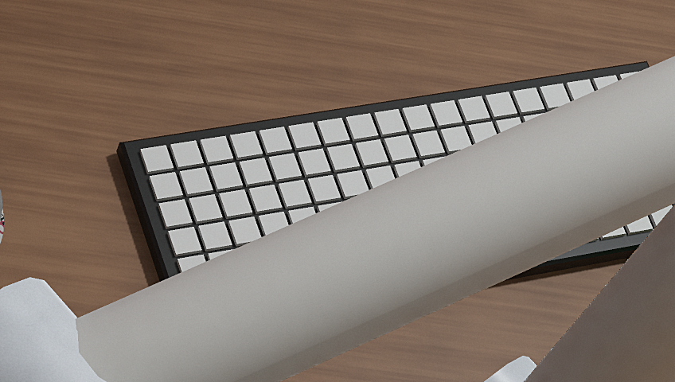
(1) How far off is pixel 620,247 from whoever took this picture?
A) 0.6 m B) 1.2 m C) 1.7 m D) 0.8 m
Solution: C
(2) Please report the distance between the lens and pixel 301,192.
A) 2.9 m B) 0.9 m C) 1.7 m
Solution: C
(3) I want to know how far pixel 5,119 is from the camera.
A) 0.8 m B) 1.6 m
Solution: B
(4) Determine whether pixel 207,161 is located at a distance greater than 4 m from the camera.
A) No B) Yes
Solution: A
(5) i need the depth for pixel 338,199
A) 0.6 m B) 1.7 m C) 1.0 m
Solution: B
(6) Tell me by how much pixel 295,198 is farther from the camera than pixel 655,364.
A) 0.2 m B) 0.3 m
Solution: B
